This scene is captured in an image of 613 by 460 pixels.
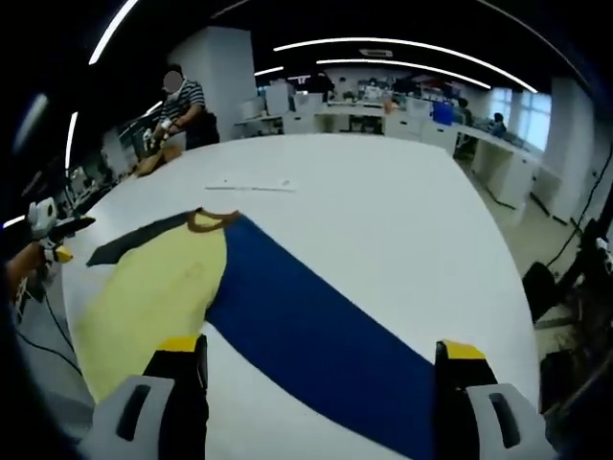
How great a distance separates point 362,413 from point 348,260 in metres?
0.189

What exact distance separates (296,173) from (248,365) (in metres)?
0.456

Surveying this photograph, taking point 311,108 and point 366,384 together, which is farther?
point 311,108

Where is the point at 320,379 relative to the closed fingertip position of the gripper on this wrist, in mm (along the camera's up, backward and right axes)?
(-66, -30, -8)

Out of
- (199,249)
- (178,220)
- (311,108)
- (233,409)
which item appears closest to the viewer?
(233,409)

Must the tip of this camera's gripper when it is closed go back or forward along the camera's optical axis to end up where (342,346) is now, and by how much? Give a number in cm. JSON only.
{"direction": "forward", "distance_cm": 5.4}

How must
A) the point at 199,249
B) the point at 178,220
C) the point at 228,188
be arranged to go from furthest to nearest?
the point at 228,188 > the point at 178,220 > the point at 199,249

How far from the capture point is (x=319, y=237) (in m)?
0.310

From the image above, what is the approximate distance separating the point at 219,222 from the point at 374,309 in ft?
1.008

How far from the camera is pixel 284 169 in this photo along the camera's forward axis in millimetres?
540

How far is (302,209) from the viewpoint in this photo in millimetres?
373

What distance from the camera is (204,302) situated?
220 mm

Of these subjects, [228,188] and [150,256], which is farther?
[228,188]

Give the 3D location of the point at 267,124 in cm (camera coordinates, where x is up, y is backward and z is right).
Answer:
(206.9, -289.1, -82.9)

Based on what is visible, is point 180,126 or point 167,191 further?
point 180,126

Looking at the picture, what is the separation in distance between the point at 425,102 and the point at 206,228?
233.6 centimetres

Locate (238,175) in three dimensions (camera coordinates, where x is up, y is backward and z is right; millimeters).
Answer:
(212, -545, -234)

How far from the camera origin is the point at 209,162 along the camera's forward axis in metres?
0.733

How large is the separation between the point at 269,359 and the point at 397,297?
15.6cm

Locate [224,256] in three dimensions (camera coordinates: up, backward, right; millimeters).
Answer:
(-14, -283, -139)

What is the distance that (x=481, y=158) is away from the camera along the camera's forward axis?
82.42 inches

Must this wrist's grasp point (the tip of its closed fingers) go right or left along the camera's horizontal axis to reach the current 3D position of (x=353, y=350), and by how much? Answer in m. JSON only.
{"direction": "right", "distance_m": 0.025}

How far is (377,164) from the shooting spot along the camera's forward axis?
0.529m

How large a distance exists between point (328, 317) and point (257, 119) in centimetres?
262.1

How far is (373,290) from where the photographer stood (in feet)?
0.758

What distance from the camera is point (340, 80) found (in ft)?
14.396

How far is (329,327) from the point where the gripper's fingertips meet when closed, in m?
0.077
